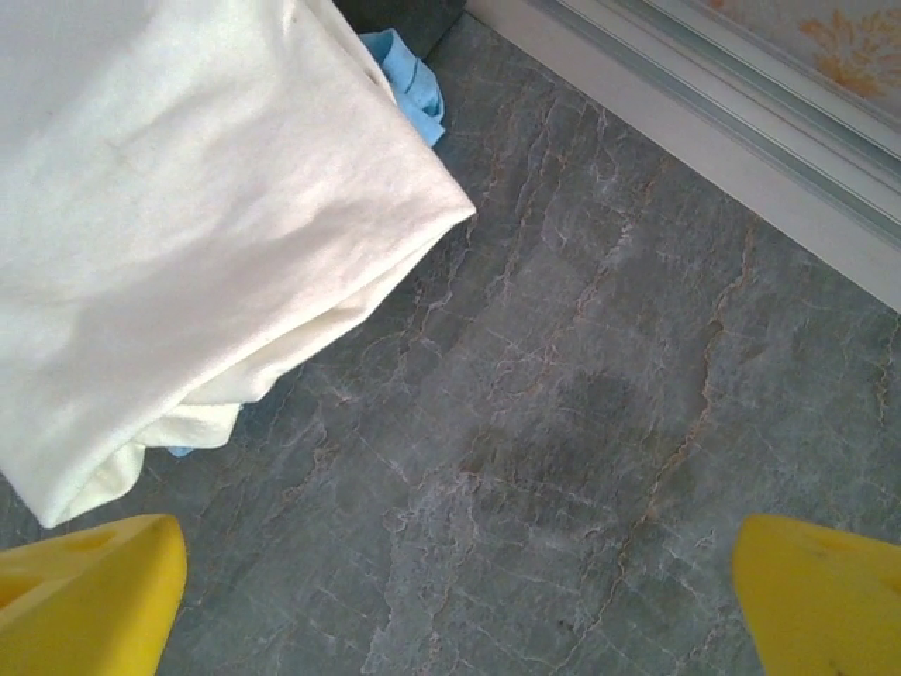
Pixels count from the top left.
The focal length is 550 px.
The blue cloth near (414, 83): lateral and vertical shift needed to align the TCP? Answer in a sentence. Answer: Correction is 1.8 centimeters left and 6.6 centimeters up.
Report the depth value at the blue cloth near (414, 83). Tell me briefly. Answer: 22.9 centimeters, roughly.
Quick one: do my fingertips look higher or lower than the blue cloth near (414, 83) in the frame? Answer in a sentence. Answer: The fingertips are lower in the frame.
